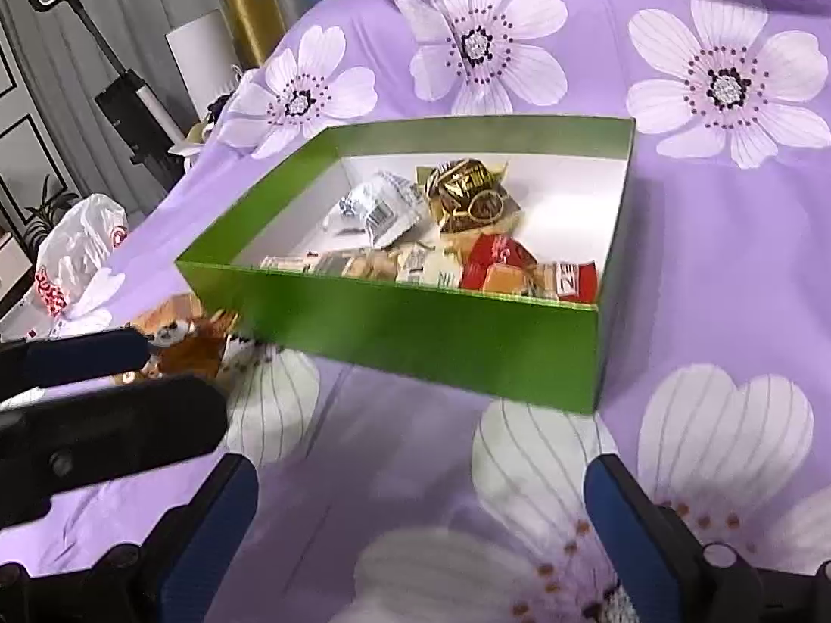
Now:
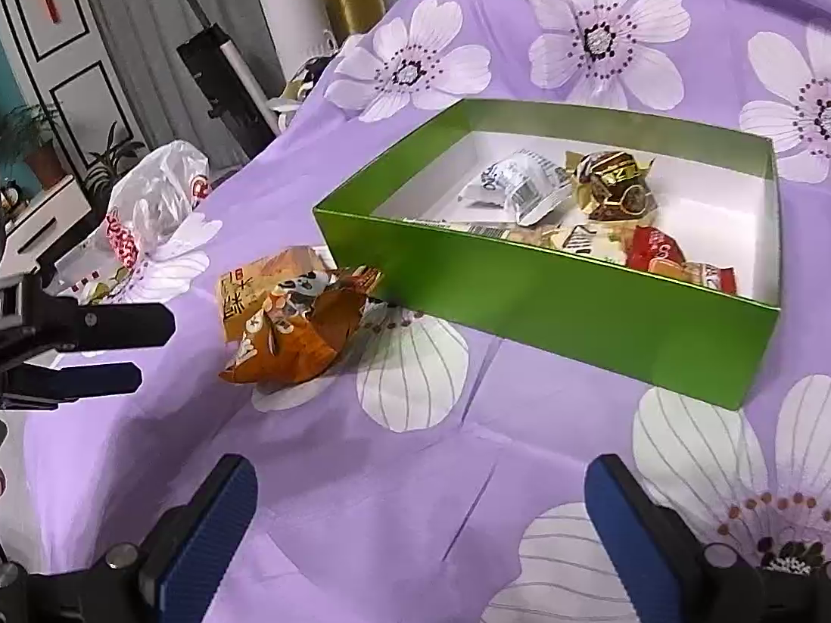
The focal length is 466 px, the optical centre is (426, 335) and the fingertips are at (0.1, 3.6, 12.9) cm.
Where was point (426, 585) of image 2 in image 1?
[269, 614]
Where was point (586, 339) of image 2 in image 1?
[430, 359]
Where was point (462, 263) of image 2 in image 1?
[308, 298]
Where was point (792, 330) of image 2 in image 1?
[665, 319]
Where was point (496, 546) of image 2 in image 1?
[334, 572]
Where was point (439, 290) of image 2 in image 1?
[295, 324]
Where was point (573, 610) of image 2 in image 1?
out of view
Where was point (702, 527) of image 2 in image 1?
[548, 545]
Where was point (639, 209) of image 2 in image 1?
[491, 214]
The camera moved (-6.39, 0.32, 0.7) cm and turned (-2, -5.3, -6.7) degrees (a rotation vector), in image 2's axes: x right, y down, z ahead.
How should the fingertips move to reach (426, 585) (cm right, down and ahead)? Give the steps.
Match in image 1: (269, 614)
Lens distortion: too large to triangulate
Depth by eye ≈ 17.3 cm
Right of the camera ≈ 0.0 cm
Down from the camera ≈ 10.4 cm
From the fingertips = (right, down, depth) − fingertips = (0.0, 10.4, 17.3) − (0.1, 3.6, 12.9) = (-0.1, 6.8, 4.4) cm
Is that point where the fingertips would close? no
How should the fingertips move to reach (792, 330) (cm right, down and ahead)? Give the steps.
Match in image 1: (665, 319)
Lens distortion: too large to triangulate
Depth by eye ≈ 21.7 cm
Right of the camera ≈ 22.1 cm
Down from the camera ≈ -0.3 cm
From the fingertips = (right, down, depth) − fingertips = (22.1, -0.3, 21.7) − (0.1, 3.6, 12.9) = (22.0, -3.9, 8.8) cm
Is that point where the fingertips would close? no
